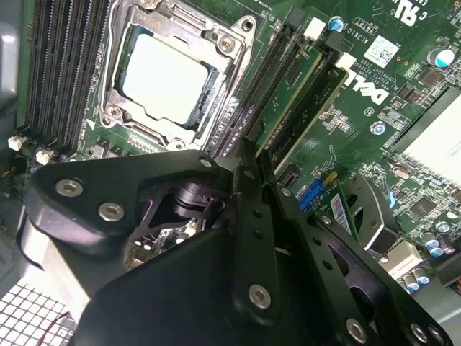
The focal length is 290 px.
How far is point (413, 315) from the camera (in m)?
0.087
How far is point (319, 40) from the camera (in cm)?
13.5
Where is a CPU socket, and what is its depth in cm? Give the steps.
Pixel: (176, 63)
Endpoints: (105, 61), (237, 88)
Size in the image = √((237 - 105)² + (88 - 61)²) = 135 px
Physical size ≈ 7.9 cm
Distance from the camera = focal length · physical size / size in the image = 290 · 7.9 / 135 = 17.0 cm
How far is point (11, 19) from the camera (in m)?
0.161
